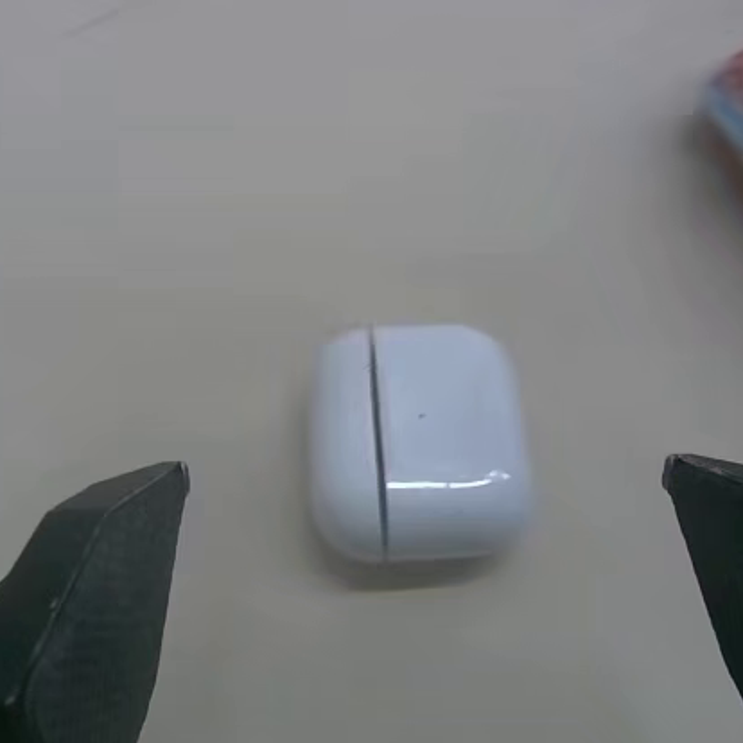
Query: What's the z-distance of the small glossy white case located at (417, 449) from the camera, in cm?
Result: Close to 14.4 cm.
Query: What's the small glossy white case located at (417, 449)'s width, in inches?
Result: The small glossy white case located at (417, 449): about 1.8 in.
